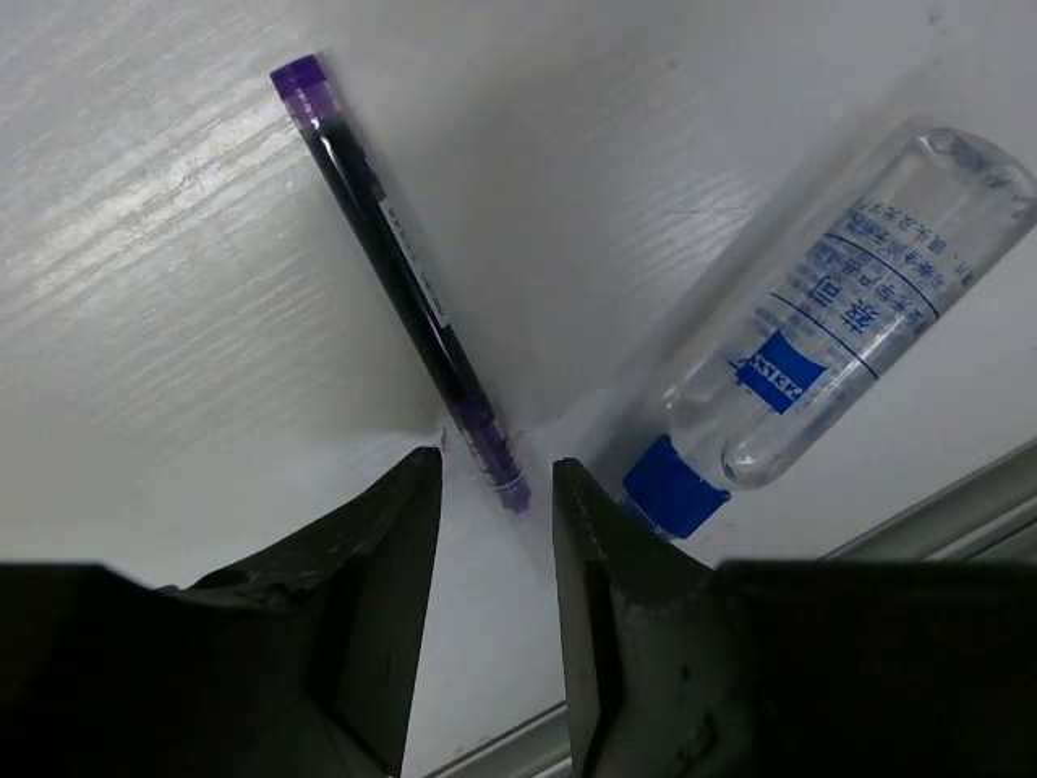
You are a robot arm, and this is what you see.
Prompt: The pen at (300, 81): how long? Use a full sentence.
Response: The span of the pen at (300, 81) along its longest direction is 117 mm.

